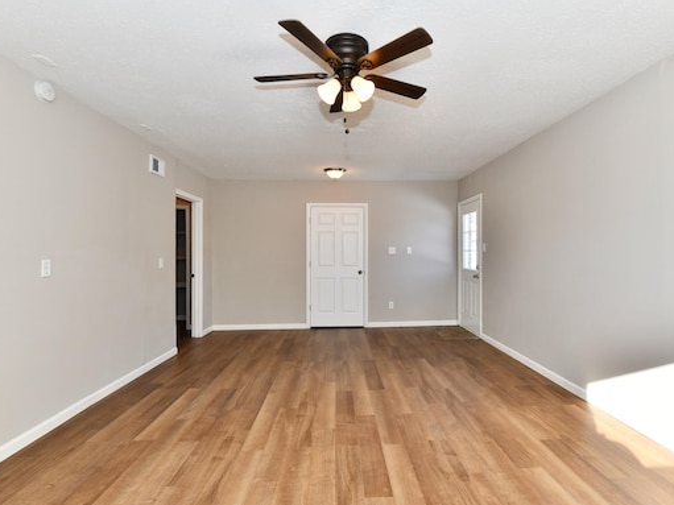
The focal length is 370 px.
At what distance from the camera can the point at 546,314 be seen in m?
3.47

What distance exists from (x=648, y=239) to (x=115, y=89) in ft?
12.6

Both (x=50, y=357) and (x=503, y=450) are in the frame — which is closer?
(x=503, y=450)

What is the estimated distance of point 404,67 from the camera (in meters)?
2.36

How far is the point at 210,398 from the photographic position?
3187mm

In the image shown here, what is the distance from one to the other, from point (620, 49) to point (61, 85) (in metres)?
3.68

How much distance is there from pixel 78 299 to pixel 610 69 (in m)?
4.15

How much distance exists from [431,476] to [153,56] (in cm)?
295

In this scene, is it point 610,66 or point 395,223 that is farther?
point 395,223

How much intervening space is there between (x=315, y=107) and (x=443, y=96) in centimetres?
103

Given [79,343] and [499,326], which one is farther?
[499,326]

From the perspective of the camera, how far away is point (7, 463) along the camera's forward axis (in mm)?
2272

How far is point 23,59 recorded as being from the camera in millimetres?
2420

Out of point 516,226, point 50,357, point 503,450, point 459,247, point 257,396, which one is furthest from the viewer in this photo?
point 459,247

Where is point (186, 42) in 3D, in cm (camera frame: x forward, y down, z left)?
(219, -120, 85)

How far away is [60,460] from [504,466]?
2617 mm

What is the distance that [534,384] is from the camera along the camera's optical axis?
329 cm

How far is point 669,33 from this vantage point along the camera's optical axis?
75.6 inches

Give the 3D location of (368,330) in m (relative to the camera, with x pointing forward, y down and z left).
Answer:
(5.85, 1.25, -0.52)

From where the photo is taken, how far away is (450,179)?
5981 millimetres

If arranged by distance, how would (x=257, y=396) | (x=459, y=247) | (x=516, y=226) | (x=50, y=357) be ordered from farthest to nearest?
(x=459, y=247) → (x=516, y=226) → (x=257, y=396) → (x=50, y=357)

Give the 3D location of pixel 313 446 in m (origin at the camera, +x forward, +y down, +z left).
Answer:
(2.34, 1.24, 0.14)

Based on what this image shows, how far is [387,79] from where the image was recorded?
208 cm
